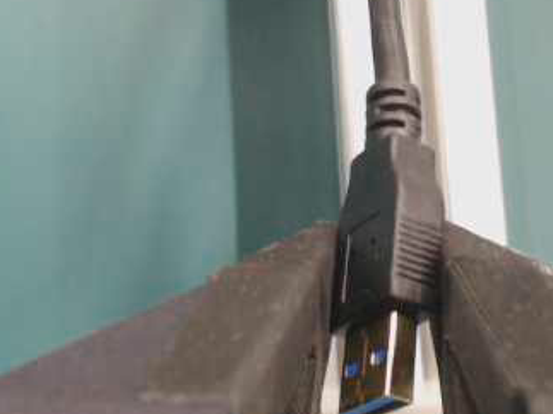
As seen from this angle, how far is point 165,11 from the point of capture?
23.8 centimetres

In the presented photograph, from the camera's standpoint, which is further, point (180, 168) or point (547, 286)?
point (180, 168)

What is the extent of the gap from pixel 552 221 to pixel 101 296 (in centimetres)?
9.6

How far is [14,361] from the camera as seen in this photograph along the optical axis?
22.4 centimetres

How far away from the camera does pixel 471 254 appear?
131mm

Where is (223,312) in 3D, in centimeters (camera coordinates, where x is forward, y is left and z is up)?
(10.5, 0.5, -1.0)

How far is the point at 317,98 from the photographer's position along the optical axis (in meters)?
0.23

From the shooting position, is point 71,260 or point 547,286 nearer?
point 547,286

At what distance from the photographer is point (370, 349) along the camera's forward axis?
0.14 m

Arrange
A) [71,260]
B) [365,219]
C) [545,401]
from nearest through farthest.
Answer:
1. [545,401]
2. [365,219]
3. [71,260]

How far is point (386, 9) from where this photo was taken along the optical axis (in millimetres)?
166

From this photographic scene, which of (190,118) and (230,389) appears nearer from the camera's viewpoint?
(230,389)

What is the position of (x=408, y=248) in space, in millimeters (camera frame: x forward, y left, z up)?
(142, -17, -6)

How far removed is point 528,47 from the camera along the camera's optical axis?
9.37 inches

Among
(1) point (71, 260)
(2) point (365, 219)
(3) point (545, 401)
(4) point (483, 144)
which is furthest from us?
(1) point (71, 260)

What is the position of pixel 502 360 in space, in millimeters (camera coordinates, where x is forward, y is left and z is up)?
(89, -19, -13)

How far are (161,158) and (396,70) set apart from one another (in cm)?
8.2

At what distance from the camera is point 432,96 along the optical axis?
0.21 m

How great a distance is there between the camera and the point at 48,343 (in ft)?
0.74

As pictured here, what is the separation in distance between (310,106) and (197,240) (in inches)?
1.48

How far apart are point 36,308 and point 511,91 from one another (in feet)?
0.36

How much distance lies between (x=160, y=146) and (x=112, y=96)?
0.01 meters

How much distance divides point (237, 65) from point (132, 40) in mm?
23
